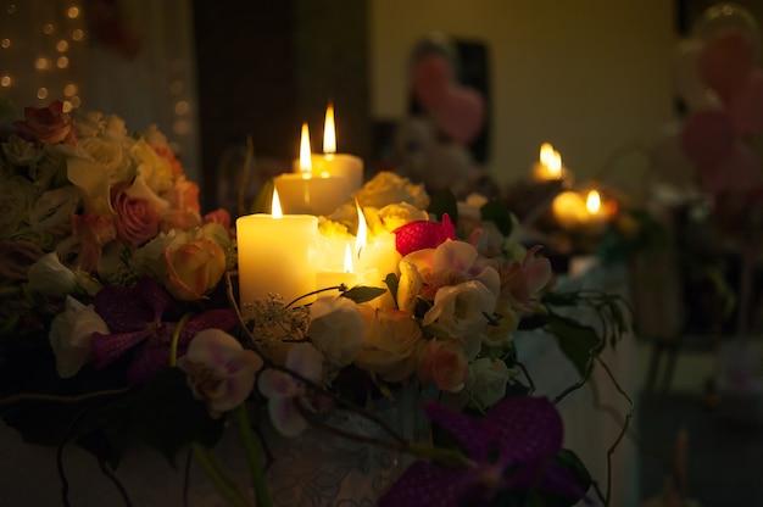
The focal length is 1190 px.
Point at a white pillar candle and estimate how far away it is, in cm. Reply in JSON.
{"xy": [276, 255], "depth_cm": 102.6}
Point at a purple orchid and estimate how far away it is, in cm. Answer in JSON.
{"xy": [146, 328], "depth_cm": 101.5}
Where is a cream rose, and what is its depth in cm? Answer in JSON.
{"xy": [390, 344], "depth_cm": 97.2}
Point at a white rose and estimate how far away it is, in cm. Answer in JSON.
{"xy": [74, 335], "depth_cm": 98.3}
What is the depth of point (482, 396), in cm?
103.6
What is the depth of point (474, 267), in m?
1.02
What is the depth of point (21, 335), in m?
1.06
